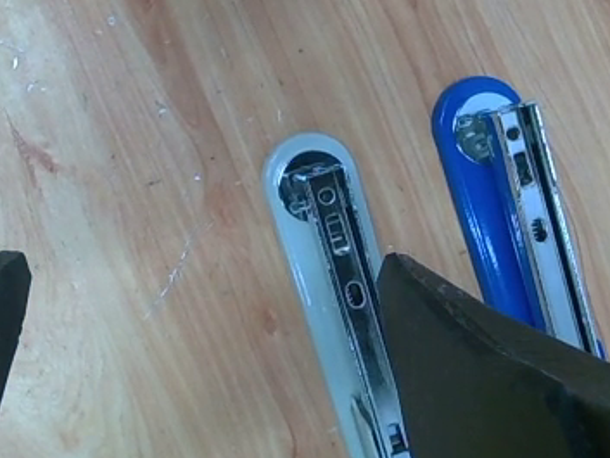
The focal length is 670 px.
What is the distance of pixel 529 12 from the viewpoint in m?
0.280

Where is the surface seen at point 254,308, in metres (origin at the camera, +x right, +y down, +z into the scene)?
(-0.020, 0.031, 0.269)

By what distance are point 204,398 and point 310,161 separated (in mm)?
102

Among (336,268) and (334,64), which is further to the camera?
(334,64)

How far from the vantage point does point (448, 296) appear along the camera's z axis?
0.396 feet

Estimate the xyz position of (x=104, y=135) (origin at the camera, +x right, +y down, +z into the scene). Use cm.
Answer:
(-7.8, -3.6, 25.2)

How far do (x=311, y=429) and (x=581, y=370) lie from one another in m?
0.200

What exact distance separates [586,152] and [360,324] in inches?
4.86

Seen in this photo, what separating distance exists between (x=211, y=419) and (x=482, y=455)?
0.188 metres

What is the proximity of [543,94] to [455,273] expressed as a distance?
3.24 inches

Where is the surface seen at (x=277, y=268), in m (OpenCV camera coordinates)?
(-0.011, 0.015, 0.269)

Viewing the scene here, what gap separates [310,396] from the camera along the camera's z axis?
27.6 centimetres

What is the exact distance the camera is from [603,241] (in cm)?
29.4

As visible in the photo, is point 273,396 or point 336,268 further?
point 273,396

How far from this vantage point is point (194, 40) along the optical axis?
25.6cm

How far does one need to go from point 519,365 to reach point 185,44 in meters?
0.201

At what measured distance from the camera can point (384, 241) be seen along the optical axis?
27.6cm

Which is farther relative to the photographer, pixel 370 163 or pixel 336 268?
pixel 370 163

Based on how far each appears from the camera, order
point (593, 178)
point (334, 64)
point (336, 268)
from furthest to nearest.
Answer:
point (593, 178)
point (334, 64)
point (336, 268)

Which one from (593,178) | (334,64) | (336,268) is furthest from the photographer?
(593,178)

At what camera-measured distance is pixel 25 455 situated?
25.7 cm

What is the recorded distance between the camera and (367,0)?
267 mm

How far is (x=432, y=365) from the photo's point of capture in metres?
0.119
